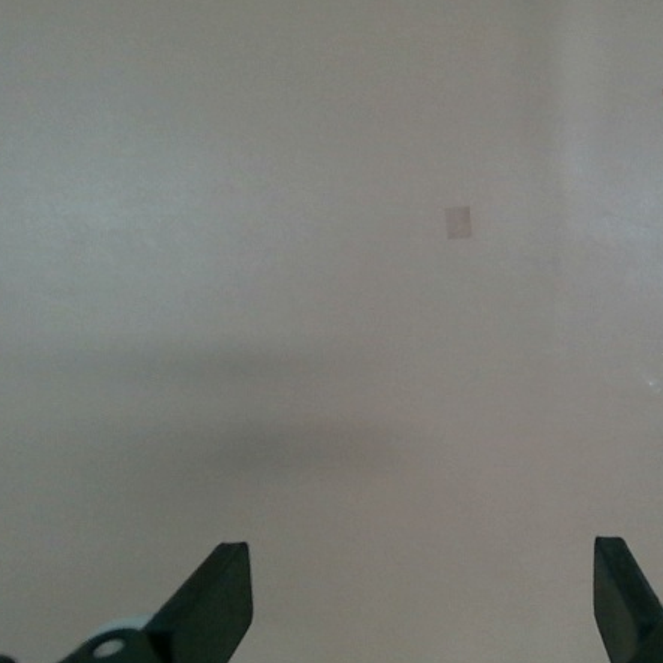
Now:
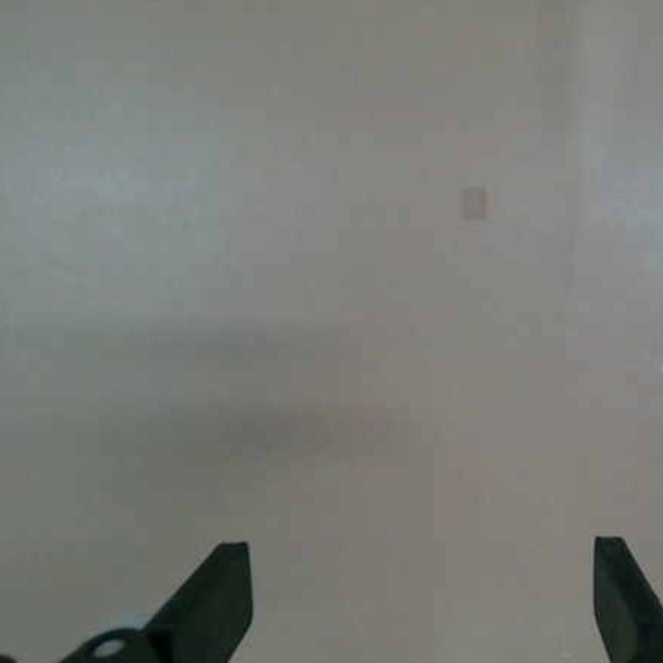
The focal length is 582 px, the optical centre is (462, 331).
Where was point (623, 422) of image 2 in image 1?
[612, 436]
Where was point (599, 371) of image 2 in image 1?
[587, 386]
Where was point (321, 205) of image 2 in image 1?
[307, 227]
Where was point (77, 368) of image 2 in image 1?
[67, 393]
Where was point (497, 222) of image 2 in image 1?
[482, 240]
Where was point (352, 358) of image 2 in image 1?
[341, 377]
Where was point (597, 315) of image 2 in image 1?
[584, 329]
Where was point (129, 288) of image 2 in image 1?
[119, 312]
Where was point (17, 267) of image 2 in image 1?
[7, 293]
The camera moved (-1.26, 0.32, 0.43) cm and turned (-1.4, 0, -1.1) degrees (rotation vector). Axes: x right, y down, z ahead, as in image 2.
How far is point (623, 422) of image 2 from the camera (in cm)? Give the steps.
Same point in image 1: (612, 436)
Lens distortion: small
Corrected for the turn = (612, 436) rotated by (1.4, 0, 1.1) degrees = (609, 424)
Parallax in x = 609 - 623 = -14 px
Pixels from centre = 609 - 462 = 147 px
Depth = (focal length × move right - pixels from centre × move ahead) / parallax = (582 × (-1.26) - 147 × 0.43) / (-14) = (-733.32 - 63.21) / (-14) = -796.53 / (-14) = 56.9 cm
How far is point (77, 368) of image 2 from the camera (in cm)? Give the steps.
Same point in image 1: (67, 393)
Lens distortion: small
Corrected for the turn = (67, 393) rotated by (1.4, 0, 1.1) degrees = (67, 371)
Parallax in x = 67 - 77 = -10 px
Pixels from centre = 67 - 462 = -395 px
Depth = (focal length × move right - pixels from centre × move ahead) / parallax = (582 × (-1.26) - (-395) × 0.43) / (-10) = (-733.32 - (-169.85)) / (-10) = -563.47 / (-10) = 56.3 cm
